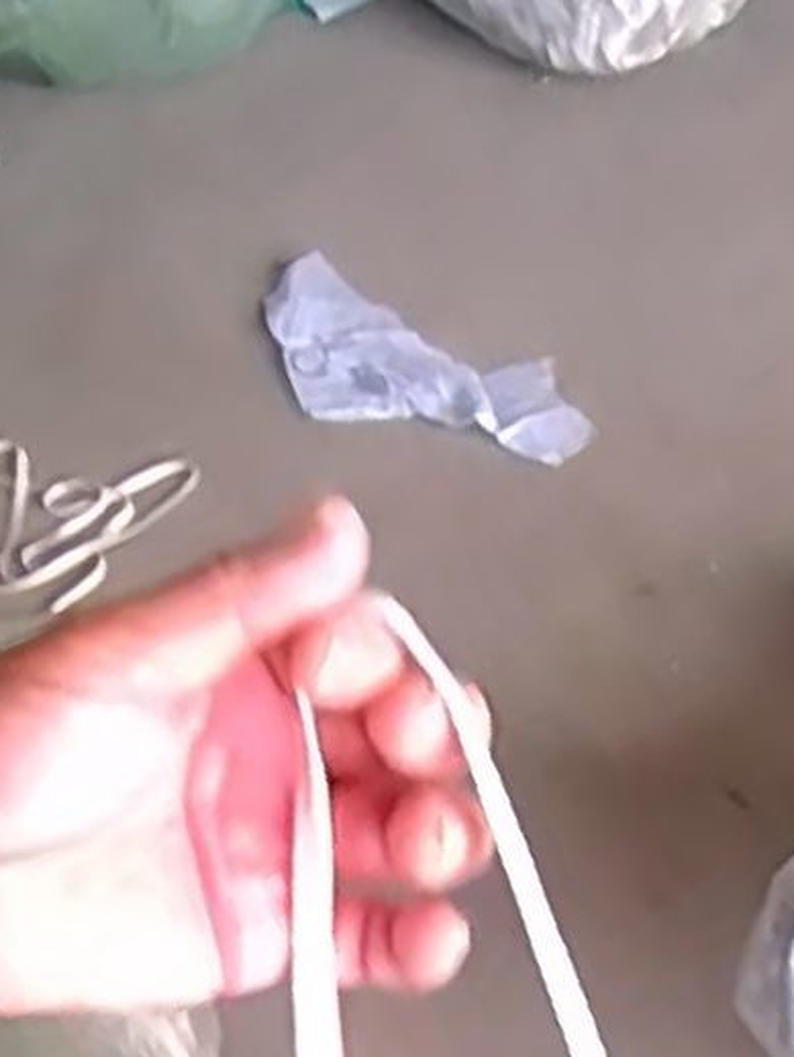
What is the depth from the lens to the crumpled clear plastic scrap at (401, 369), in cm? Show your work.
Edge pixels: (264, 302), (583, 450)
Real size across the view ≈ 26.6 cm
Size in the image = √((583 − 264)² + (450 − 302)²) = 352 px
Focal length ≈ 1490 px
Distance from the camera = focal length × real size ÷ size in the image = 1490 × 26.6 ÷ 352 = 112.6 cm
